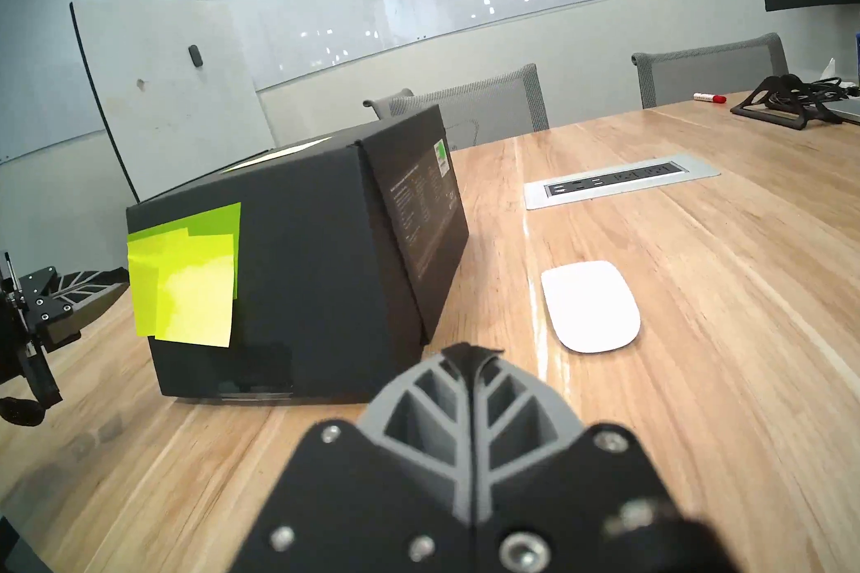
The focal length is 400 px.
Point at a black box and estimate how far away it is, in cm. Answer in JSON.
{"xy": [351, 222], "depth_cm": 23.7}
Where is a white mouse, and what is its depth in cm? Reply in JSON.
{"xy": [592, 307], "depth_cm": 26.8}
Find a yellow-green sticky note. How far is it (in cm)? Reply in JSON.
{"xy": [195, 275], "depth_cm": 26.3}
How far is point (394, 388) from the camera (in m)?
0.09
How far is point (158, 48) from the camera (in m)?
1.85
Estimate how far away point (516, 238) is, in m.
0.44
